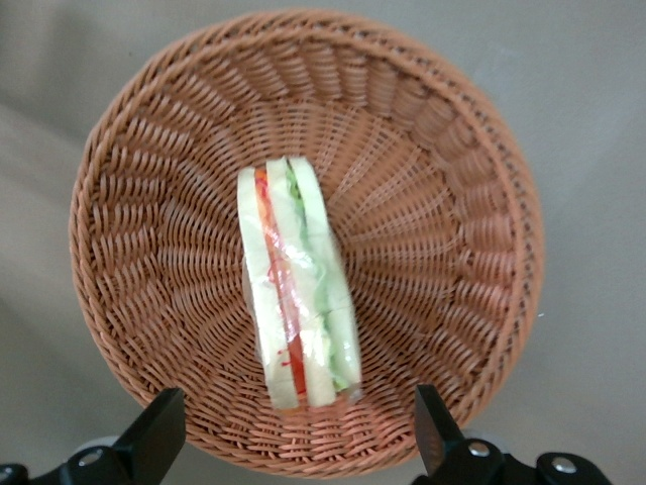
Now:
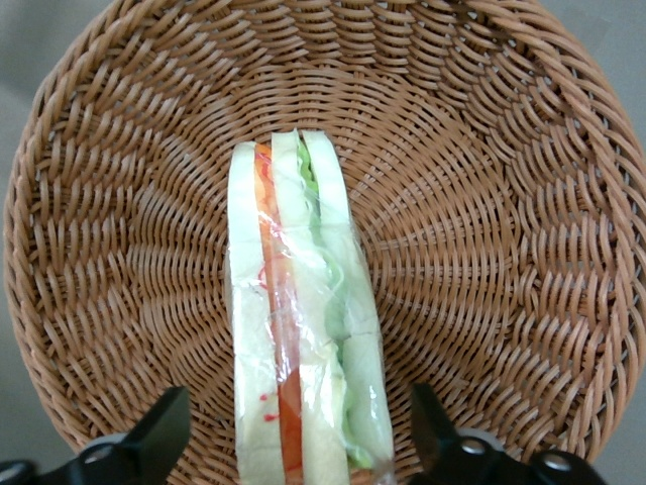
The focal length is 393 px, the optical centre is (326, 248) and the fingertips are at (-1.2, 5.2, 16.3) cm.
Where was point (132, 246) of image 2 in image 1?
[161, 248]
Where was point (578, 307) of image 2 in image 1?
[494, 277]
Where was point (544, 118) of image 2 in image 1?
[464, 144]
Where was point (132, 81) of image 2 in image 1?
[155, 126]
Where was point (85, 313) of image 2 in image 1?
[133, 303]
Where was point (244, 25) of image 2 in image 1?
[239, 78]
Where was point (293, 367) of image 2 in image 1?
[296, 333]
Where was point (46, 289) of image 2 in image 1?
[105, 288]
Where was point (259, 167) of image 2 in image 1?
[259, 190]
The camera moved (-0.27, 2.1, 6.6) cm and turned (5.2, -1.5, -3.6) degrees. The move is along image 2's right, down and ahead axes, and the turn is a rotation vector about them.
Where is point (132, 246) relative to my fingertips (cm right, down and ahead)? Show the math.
In image 1: (161, 248)
Lens distortion: small
With the camera's turn undone = (161, 248) rotated by (-5.2, 1.5, 3.6) degrees = (172, 274)
Shift in x = 172 − 132 = 40 px
Pixels from centre = 172 − 326 = -154 px
Depth = (focal length × move right − pixels from centre × move ahead) / shift = (393 × (-0.27) − (-154) × 6.6) / 40 = (-106.11 − (-1016.4)) / 40 = 910.29 / 40 = 22.8 cm
Right of the camera = (x − centre x) × depth / focal length = (132 − 326) × 22.8 / 393 = -11.3 cm
Down from the camera = (y − centre y) × depth / focal length = (246 − 248) × 22.8 / 393 = -0.1 cm
From the fingertips = (right, down, depth) − fingertips = (-11.3, -0.1, 22.8) − (-1.2, 5.2, 16.3) = (-10.1, -5.3, 6.5) cm
Would the fingertips close on that exact spot? no
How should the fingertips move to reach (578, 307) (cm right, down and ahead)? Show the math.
In image 1: (494, 277)
Lens distortion: small
With the camera's turn undone = (494, 277) rotated by (-5.2, 1.5, 3.6) degrees = (505, 325)
Shift in x = 505 − 578 = -73 px
Pixels from centre = 505 − 326 = 179 px
Depth = (focal length × move right − pixels from centre × move ahead) / shift = (393 × (-0.27) − 179 × 6.6) / (-73) = (-106.11 − 1181.4) / (-73) = -1287.51 / (-73) = 17.6 cm
Right of the camera ≈ 11.4 cm
Down from the camera ≈ 2.7 cm
From the fingertips = (right, down, depth) − fingertips = (11.4, 2.7, 17.6) − (-1.2, 5.2, 16.3) = (12.6, -2.5, 1.3) cm
Would the fingertips close on that exact spot? no
